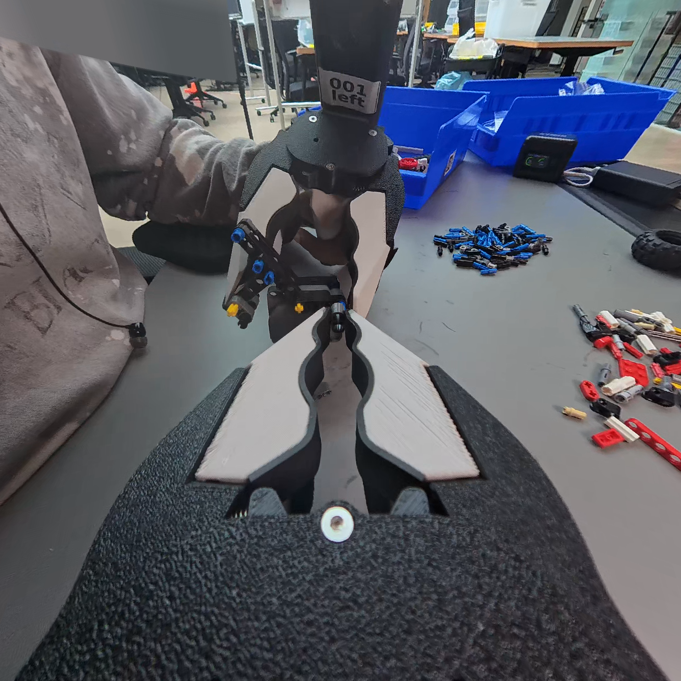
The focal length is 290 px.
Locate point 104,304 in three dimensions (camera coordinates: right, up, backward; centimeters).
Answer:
(-19.9, 3.0, -24.1)

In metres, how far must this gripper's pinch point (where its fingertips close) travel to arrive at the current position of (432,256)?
0.23

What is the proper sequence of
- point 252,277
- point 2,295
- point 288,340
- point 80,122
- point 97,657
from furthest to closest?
point 80,122, point 2,295, point 252,277, point 288,340, point 97,657

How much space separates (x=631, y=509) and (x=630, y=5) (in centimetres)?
664.8

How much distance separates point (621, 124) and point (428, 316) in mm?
594

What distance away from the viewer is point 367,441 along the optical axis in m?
0.07

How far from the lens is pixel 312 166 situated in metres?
0.20

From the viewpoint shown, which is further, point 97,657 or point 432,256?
point 432,256

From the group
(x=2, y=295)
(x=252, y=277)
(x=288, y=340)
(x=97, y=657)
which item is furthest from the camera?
(x=2, y=295)

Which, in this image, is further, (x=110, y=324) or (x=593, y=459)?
(x=110, y=324)

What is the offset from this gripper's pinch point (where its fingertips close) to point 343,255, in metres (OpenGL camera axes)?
(0.003, 0.061, -0.099)

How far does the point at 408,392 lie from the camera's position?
0.09 m

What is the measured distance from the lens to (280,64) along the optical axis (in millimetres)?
2711

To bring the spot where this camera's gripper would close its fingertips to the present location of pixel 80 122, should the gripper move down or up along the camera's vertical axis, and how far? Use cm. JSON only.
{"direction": "up", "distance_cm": 18.8}

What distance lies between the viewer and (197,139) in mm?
317

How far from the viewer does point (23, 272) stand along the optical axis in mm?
196

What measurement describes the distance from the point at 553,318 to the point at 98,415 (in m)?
0.38

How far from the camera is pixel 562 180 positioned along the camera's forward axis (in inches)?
19.18

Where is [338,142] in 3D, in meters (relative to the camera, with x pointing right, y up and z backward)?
(-0.001, 0.137, -0.199)

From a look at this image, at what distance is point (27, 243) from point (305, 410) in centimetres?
25.6

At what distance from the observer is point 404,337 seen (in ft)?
0.82

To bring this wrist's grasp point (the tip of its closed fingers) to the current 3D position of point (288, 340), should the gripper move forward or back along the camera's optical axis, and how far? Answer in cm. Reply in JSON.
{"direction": "back", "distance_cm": 4.4}

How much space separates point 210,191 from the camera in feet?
1.05

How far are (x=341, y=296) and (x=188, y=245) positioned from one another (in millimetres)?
252

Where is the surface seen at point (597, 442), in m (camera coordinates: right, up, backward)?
(0.162, -0.065, -0.181)

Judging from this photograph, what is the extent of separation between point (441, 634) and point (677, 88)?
5.92 m
